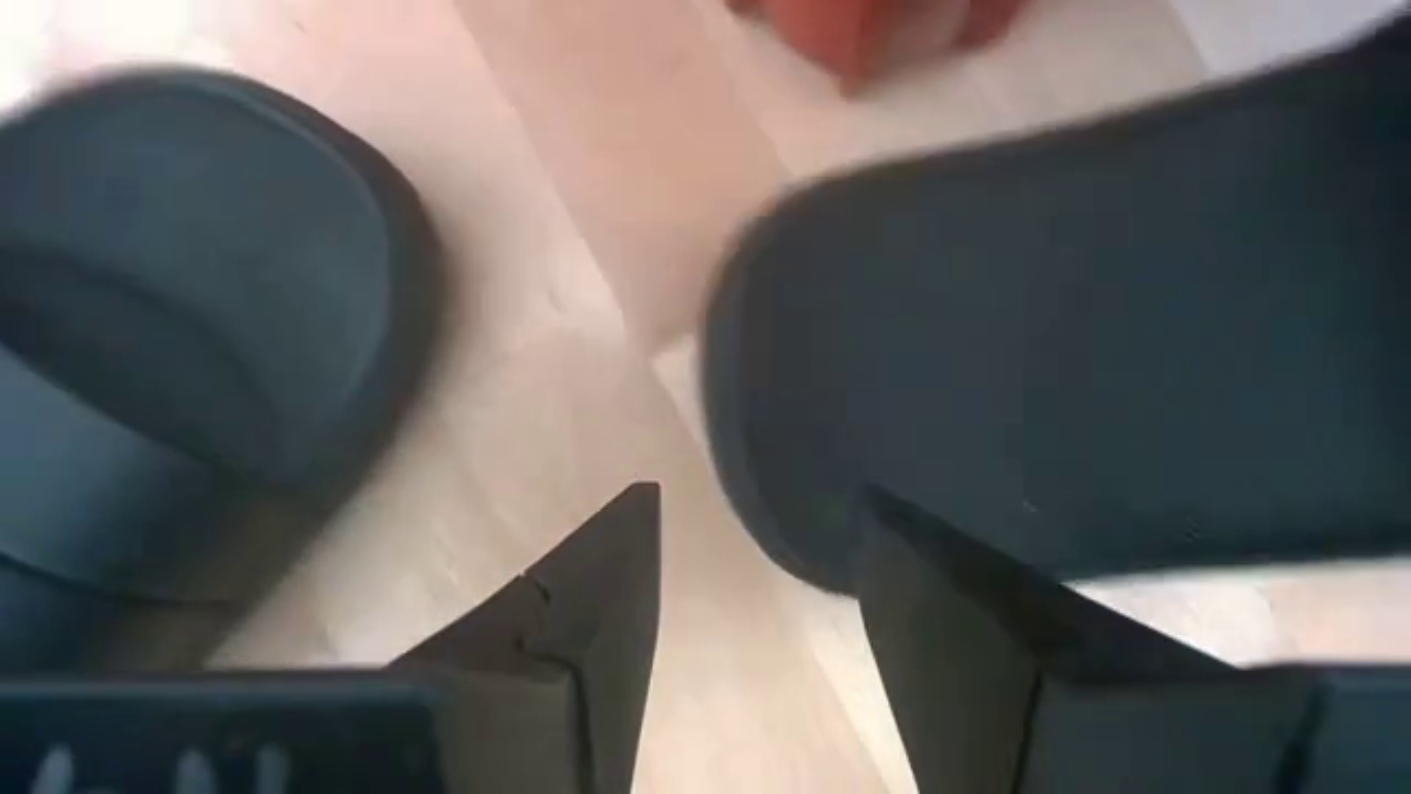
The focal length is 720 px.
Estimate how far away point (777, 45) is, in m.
0.169
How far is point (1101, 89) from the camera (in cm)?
16.5
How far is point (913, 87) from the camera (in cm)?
16.7
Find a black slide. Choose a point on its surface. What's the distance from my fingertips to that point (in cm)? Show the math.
Where the fingertips would meet: at (772, 515), depth ≈ 10.9 cm
Black slide: at (223, 290), depth ≈ 14.7 cm
Forward = object depth − fingertip depth = 14.7 − 10.9 = 3.8 cm
Right of the fingertips ≈ -11.0 cm
Down from the fingertips ≈ -4.0 cm
Straight-line distance = √(forward² + right² + down²) = √(3.8² + (-11.0)² + (-4.0)²) = 12.3 cm
